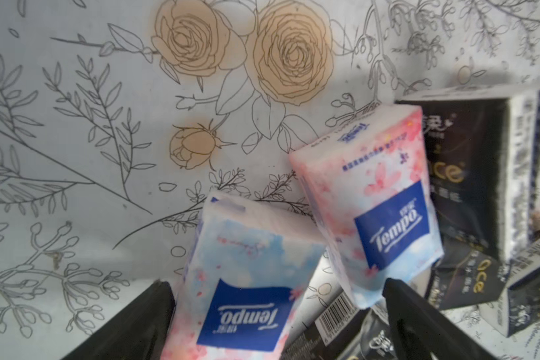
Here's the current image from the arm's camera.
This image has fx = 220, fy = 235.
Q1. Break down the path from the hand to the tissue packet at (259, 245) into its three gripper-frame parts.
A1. Roughly 0.2 inches to the left, 1.0 inches up and 0.0 inches back.

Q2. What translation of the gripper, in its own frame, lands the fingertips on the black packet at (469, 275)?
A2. The fingertips will meet the black packet at (469, 275) after a gripper-frame move of 4.3 inches to the right, 0.8 inches down and 0.9 inches forward.

